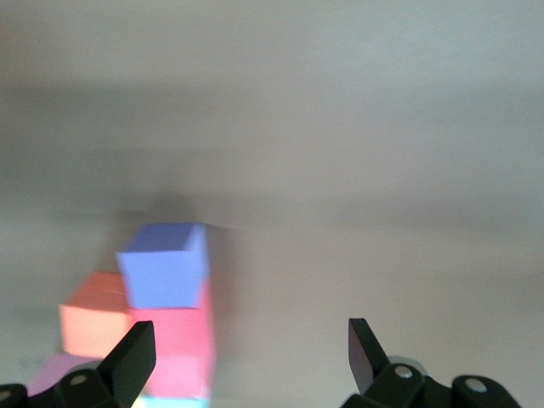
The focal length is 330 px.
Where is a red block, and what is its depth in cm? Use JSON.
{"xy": [95, 318], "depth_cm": 31.4}
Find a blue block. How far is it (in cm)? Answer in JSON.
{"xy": [163, 263], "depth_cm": 28.4}
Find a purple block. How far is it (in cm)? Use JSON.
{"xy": [63, 363], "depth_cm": 39.8}
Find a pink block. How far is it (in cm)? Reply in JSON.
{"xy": [182, 374], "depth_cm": 33.5}
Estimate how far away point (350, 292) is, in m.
0.37
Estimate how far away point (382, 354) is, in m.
0.12
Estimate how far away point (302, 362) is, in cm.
41.6
